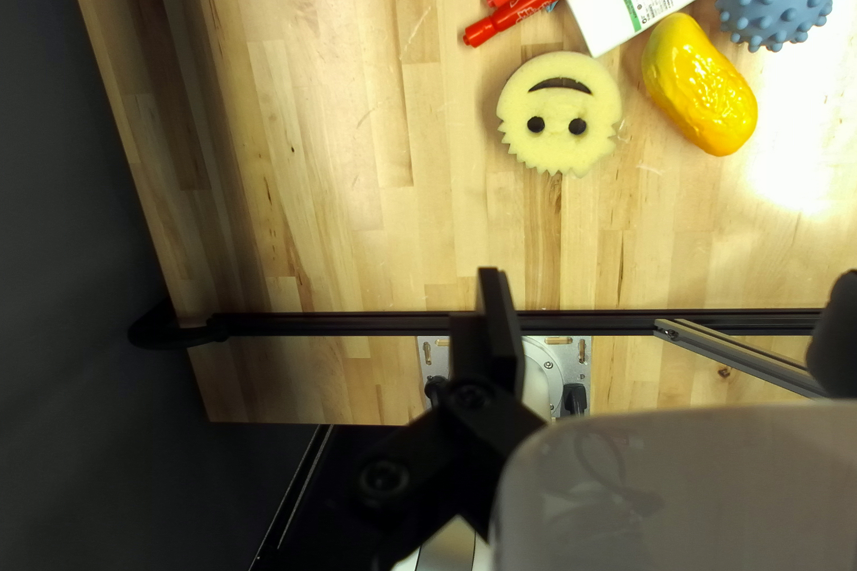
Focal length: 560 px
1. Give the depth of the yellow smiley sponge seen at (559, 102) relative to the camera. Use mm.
466
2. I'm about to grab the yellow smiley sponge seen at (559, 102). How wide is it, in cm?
9.6
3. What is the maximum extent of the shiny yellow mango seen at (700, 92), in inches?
4.5
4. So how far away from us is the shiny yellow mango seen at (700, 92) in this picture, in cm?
43.7
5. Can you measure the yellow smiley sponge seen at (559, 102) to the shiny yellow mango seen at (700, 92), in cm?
10.7
